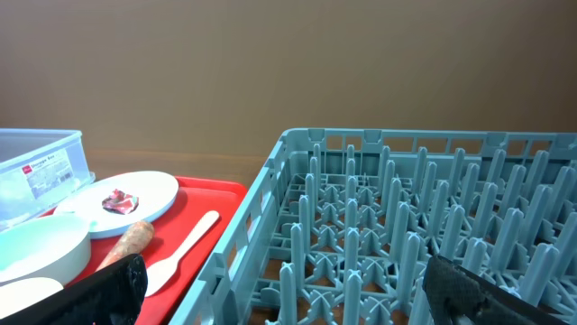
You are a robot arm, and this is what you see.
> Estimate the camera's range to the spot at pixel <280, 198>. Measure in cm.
Approximately 45 cm
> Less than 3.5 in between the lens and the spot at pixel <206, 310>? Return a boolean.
False
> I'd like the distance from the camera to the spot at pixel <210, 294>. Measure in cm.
Approximately 22 cm
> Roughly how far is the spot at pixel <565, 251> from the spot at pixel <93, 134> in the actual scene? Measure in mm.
Approximately 912 mm
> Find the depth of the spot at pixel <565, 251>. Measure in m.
Approximately 0.30 m
